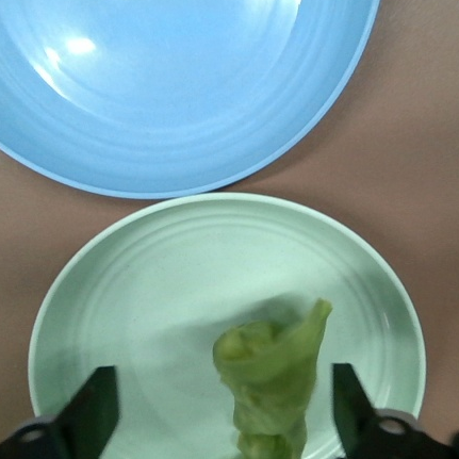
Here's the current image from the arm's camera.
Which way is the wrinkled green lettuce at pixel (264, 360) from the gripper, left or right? right
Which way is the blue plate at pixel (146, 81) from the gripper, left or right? left
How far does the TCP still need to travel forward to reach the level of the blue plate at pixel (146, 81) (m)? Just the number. 0.041
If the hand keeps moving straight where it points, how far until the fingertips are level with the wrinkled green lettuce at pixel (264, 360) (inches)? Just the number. 0.7
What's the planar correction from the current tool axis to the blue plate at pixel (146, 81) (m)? 0.039 to the left and 0.122 up
